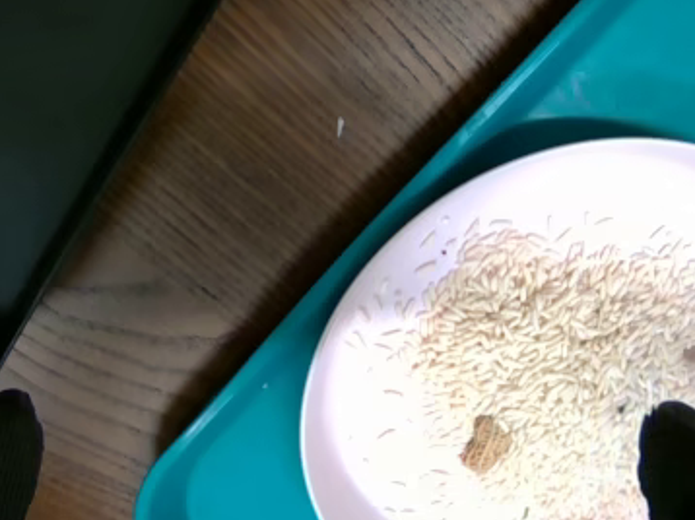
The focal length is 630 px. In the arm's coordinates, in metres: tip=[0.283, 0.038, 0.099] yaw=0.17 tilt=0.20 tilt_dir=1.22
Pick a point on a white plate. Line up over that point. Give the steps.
White plate: pixel (645, 183)
Where the gripper would land: (307, 214)
Error right in the picture ≈ 0.103 m
Error up in the picture ≈ 0.011 m
Picture right, in the arm's axes = (cos(yaw), sin(yaw)) = (cos(0.17), sin(0.17)) = (0.986, 0.169)
Picture up, in the arm's axes = (-sin(yaw), cos(yaw)) = (-0.169, 0.986)
Move = error right * picture right + error up * picture up = 0.103 * (0.986, 0.169) + 0.011 * (-0.169, 0.986) = (0.100, 0.028) m
Target = tip + move = (0.283, 0.038) + (0.100, 0.028) = (0.383, 0.066) m
Distance to move = sqrt(0.100^2 + 0.028^2) = 0.104 m
Already lined up (within 0.02 m)? 0.104 >= 0.02, so no
